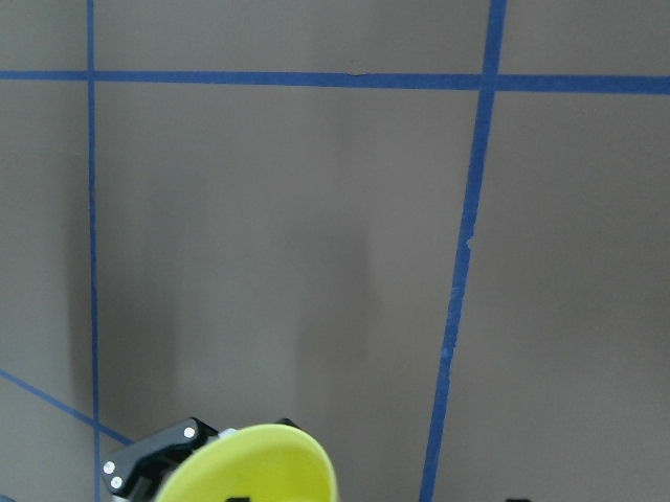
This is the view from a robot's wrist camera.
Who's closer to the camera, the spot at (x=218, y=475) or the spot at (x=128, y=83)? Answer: The spot at (x=218, y=475).
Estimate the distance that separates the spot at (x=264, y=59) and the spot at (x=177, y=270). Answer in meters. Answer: Roughly 0.207 meters.
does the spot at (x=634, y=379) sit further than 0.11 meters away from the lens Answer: Yes.
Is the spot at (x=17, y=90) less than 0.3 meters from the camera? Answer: No.
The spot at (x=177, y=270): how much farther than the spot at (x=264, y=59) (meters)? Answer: 0.081 meters more distance.
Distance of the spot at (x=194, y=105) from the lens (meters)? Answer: Depth: 0.411 meters.
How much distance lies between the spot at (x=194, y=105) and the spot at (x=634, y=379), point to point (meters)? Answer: Just about 0.380 meters.
